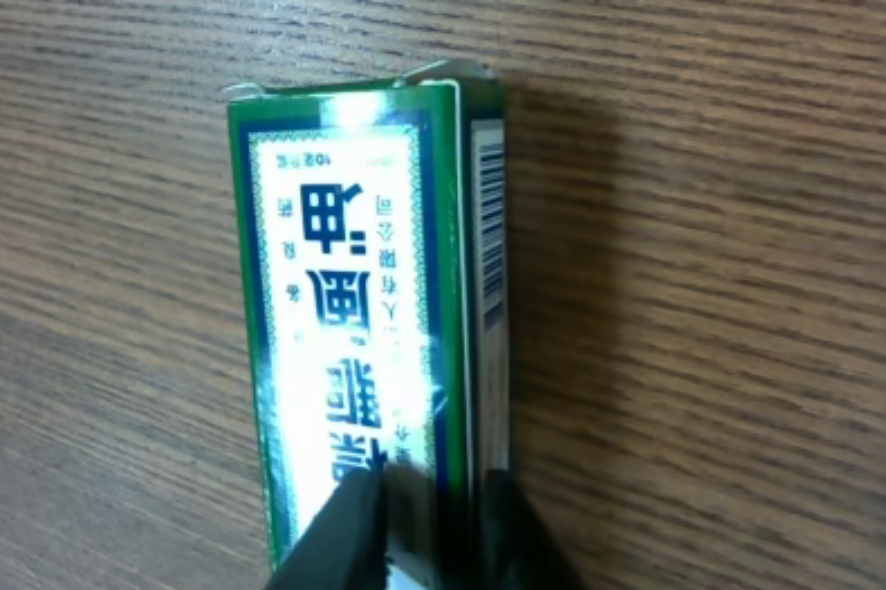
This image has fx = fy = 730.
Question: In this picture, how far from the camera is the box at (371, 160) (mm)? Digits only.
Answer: 84

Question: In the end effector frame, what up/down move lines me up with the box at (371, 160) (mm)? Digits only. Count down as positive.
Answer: -44

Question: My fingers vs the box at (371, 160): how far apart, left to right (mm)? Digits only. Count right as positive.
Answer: -7

